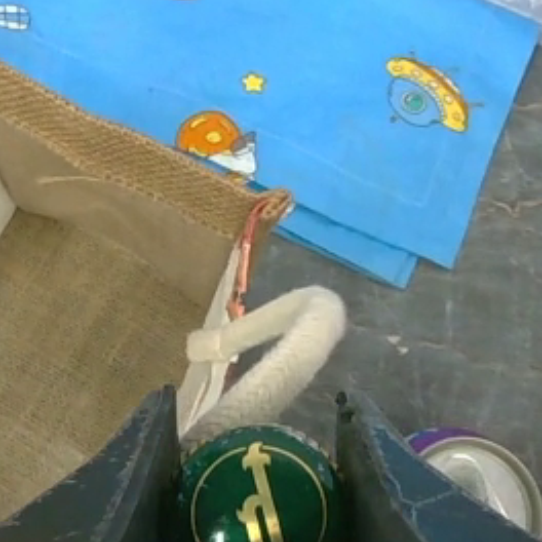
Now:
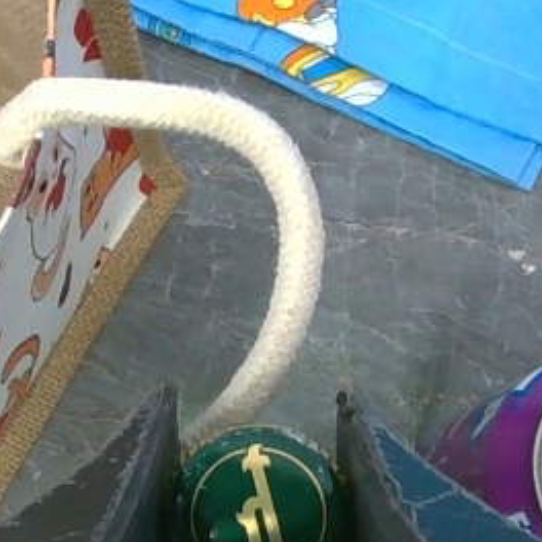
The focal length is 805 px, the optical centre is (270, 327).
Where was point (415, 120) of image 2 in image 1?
[317, 232]
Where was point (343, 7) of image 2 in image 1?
[260, 142]
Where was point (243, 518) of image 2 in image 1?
moved
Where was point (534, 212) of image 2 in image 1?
[407, 306]
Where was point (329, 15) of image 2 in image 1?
[249, 149]
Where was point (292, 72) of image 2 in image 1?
hidden
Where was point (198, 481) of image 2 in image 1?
on the gripper
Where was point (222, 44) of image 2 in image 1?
hidden
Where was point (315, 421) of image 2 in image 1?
hidden
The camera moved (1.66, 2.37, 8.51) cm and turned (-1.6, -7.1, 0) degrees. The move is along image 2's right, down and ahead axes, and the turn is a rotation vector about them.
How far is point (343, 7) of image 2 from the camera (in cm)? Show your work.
Match in image 1: (260, 142)
Lens distortion: small
Without the rotation = (260, 142) rotated by (1.6, 7.1, 0) degrees = (360, 117)
Shift in y = 117 - 7 = 110 px
Pixels from centre = 117 - 327 = -210 px
Depth = (focal length * move down - pixels from centre * move ahead) / shift = (805 * 2.37 - (-210) * 8.51) / 110 = (1907.85 - (-1787.1)) / 110 = 3694.95 / 110 = 33.6 cm
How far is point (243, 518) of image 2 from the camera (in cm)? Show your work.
Match in image 1: it moved, so can't triangulate
Depth by eye ≈ 11.8 cm
